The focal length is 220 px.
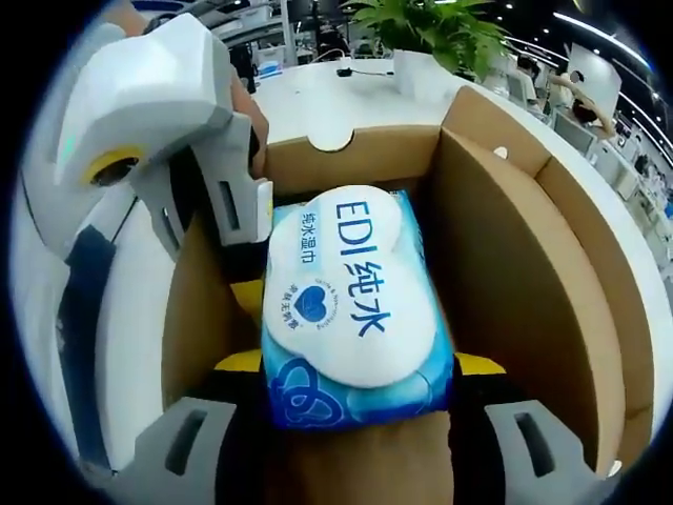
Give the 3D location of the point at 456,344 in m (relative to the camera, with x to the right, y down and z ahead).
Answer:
(0.073, 0.061, 0.133)

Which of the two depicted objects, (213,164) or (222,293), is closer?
(213,164)

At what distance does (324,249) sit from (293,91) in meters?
0.667

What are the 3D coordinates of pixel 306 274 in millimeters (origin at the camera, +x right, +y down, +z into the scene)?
(-20, 8, 99)

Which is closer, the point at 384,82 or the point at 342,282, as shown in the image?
the point at 342,282

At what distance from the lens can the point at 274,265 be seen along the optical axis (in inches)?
4.08

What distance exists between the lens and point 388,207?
114 millimetres

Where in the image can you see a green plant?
[431, 26]

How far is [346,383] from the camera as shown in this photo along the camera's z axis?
0.076 meters

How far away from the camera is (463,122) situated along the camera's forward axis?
12.5 centimetres

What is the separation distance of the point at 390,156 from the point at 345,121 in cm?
25.8

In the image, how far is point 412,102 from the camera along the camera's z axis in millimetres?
399

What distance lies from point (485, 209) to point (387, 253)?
0.197 ft

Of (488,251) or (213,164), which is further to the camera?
(488,251)

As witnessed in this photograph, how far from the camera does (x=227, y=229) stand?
0.099 meters

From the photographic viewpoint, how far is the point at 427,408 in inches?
3.04

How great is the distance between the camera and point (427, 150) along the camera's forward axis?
0.445 feet

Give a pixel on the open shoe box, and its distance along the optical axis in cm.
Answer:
(515,283), 8.4 cm

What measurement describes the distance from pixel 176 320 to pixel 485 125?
0.729 feet
